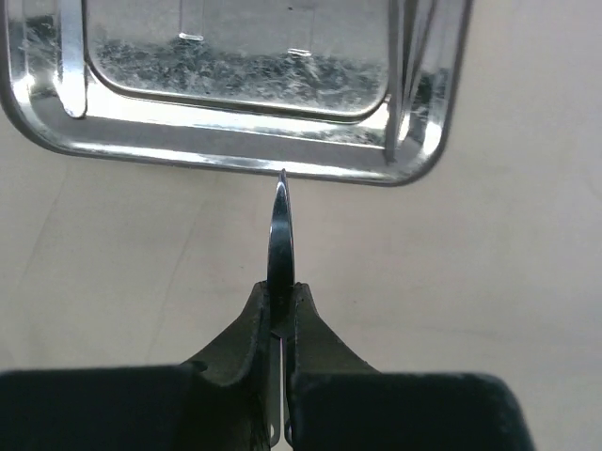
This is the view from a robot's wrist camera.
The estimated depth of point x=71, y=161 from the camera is 20.5 cm.
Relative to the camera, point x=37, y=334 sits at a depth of 22.3 cm.
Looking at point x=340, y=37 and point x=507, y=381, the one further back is point x=507, y=381.
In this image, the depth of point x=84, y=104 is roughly 19.9 cm.
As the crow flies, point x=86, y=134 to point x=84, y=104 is 1.6 cm.
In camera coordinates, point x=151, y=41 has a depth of 19.6 cm.
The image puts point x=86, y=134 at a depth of 20.2 cm.
